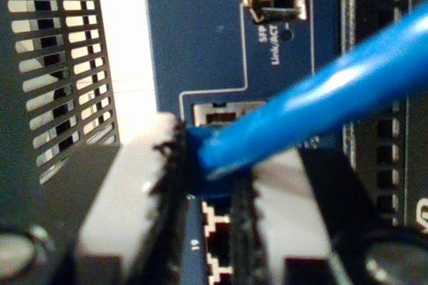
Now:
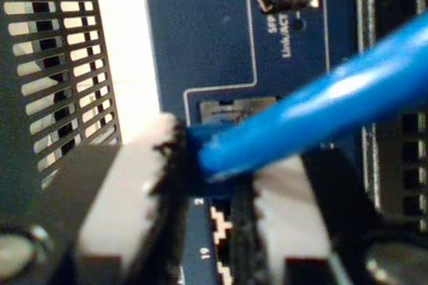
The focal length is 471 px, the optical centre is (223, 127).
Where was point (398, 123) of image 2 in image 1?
[374, 128]
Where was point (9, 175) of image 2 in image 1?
[8, 169]
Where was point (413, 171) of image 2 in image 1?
[387, 172]
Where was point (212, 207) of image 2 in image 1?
[203, 202]
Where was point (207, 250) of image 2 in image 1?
[197, 242]
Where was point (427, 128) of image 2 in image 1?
[400, 133]
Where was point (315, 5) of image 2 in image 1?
[303, 17]
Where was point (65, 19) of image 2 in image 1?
[67, 18]
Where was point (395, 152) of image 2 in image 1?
[371, 155]
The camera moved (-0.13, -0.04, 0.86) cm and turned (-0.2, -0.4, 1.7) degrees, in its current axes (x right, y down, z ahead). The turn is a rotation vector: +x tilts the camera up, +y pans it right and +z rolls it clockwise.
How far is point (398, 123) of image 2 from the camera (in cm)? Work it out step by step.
In image 1: (374, 128)
Lens distortion: small
Without the rotation = (374, 128) rotated by (0.2, 0.4, -1.7) degrees = (378, 122)
Disparity in x = 378 - 398 = -20 px
Pixels from centre = 378 - 223 = 155 px
Depth = (focal length * move right - pixels from centre * move ahead) / disparity = (471 * (-0.13) - 155 * 0.86) / (-20) = (-61.23 - 133.3) / (-20) = -194.53 / (-20) = 9.7 cm
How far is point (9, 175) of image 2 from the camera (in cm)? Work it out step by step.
In image 1: (8, 169)
Lens distortion: small
Without the rotation = (8, 169) rotated by (0.2, 0.4, -1.7) degrees = (13, 174)
Disparity in x = 13 - 9 = 4 px, too small to triangulate
Depth: about 32.4 cm
